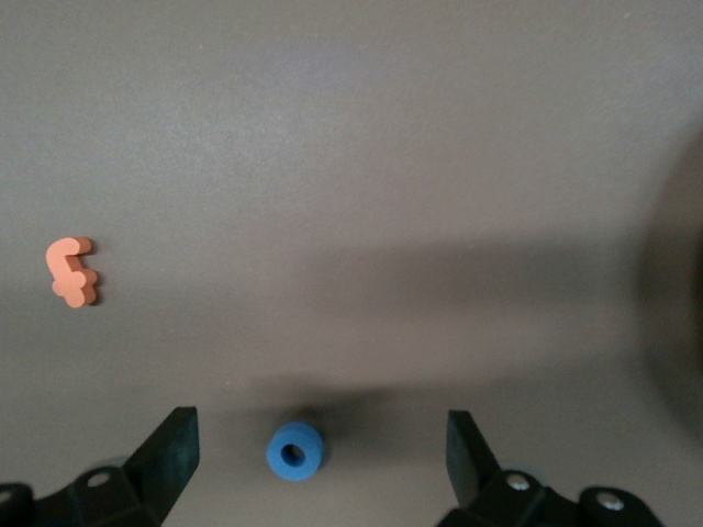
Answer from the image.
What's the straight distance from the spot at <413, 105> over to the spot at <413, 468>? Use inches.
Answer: ~6.3 in
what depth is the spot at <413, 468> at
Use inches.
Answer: ~7.6 in
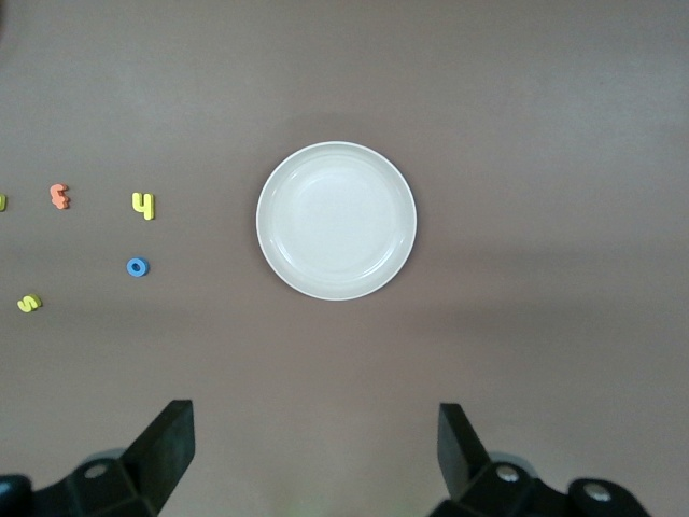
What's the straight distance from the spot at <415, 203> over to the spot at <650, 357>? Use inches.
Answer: ~15.9 in
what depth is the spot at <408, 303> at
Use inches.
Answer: ~22.3 in
